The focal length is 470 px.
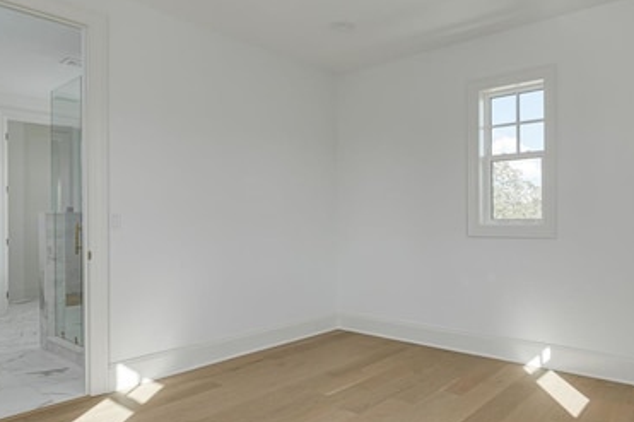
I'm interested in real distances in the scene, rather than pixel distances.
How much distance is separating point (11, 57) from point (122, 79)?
2.36 m

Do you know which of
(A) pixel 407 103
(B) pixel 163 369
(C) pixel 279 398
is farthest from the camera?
(A) pixel 407 103

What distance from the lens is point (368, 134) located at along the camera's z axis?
4.80 meters

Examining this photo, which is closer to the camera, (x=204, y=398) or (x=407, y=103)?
(x=204, y=398)

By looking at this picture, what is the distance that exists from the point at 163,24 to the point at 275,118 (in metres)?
1.22

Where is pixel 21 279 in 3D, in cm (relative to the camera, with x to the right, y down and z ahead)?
(-416, 100, 743)

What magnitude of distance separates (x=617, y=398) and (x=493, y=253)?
1.43 meters

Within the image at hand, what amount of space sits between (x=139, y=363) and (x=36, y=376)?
913mm

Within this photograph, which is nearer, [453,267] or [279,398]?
[279,398]

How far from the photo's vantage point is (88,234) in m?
3.43

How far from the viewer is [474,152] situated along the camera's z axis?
12.9ft

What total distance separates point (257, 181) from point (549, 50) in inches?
107

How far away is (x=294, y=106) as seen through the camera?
4740 mm

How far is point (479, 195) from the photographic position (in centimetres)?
390

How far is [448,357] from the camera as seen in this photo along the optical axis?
3.80 m

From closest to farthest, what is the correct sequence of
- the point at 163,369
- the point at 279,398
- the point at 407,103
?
the point at 279,398 < the point at 163,369 < the point at 407,103

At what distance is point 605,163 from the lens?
3112mm

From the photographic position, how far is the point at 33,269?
752 centimetres

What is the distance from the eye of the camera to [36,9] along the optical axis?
10.6ft

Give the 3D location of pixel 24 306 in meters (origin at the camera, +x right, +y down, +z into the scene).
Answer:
(-3.99, 1.35, 7.21)

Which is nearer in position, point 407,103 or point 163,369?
point 163,369

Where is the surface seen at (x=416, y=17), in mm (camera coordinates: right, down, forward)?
(795, -1504, 3601)

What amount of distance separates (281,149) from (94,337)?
87.3 inches
